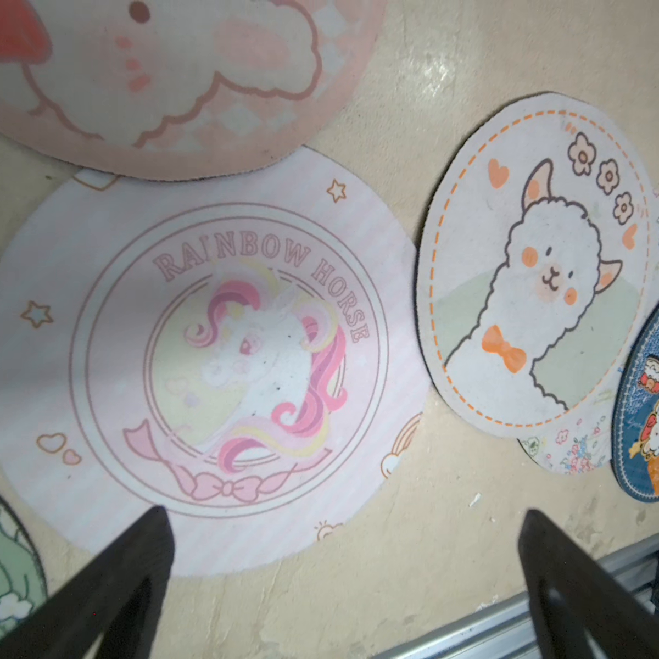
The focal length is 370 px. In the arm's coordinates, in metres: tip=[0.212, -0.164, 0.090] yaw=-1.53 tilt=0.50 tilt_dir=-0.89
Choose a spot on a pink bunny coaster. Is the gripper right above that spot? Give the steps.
Pink bunny coaster: at (129, 86)
Where the gripper would land: (292, 411)
Error right in the image ≈ -0.050 m
Error up in the image ≈ 0.116 m
Image right, in the arm's axes = (cos(yaw), sin(yaw)) = (cos(-1.53), sin(-1.53)) = (0.041, -0.999)
Image up, in the arm's axes = (-sin(yaw), cos(yaw)) = (0.999, 0.041)
Move = error right × image right + error up × image up = -0.050 × (0.041, -0.999) + 0.116 × (0.999, 0.041) = (0.114, 0.055) m
Target = tip + move = (0.212, -0.164) + (0.114, 0.055) = (0.326, -0.109) m
Distance to move = √(0.114² + 0.055²) = 0.127 m
Lined up (within 0.02 m)? 0.127 ≥ 0.02, so no
